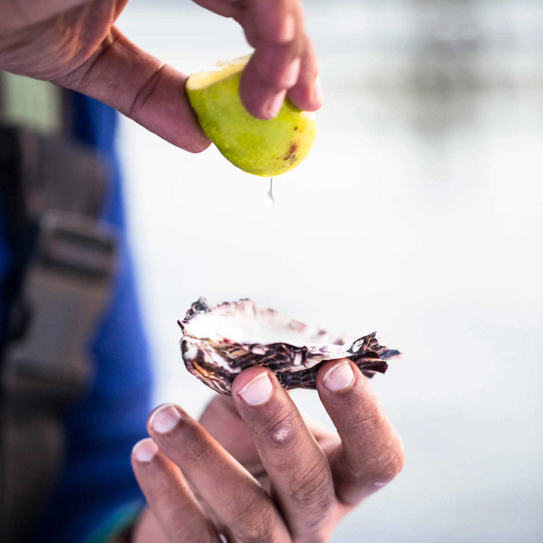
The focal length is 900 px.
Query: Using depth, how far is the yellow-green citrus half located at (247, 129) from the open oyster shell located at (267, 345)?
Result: 84 mm
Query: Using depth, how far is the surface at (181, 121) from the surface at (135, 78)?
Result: 25 mm
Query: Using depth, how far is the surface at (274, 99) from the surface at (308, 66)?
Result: 19 mm
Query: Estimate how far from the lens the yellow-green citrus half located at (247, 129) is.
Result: 347 mm
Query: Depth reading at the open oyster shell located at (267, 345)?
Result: 336 mm
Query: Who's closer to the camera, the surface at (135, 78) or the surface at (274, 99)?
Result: The surface at (274, 99)
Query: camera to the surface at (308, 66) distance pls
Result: 314 mm
